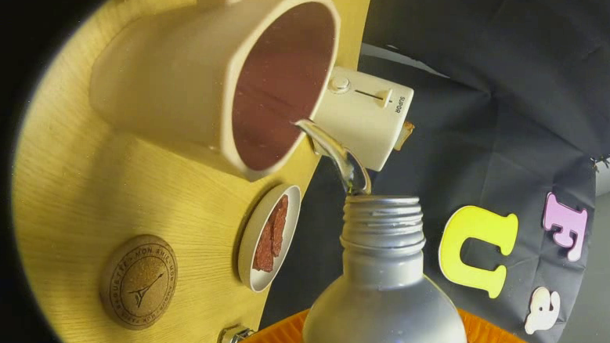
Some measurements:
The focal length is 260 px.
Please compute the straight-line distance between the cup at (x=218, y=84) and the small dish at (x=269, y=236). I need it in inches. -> about 14.7in
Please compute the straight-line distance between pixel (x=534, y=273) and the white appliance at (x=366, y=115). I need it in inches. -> about 35.9in
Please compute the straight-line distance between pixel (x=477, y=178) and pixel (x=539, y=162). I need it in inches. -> about 14.7in
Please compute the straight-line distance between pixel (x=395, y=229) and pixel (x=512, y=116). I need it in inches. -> about 43.4in
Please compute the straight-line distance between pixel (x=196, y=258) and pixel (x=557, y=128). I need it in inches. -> about 50.5in
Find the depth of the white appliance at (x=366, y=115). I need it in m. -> about 0.382m
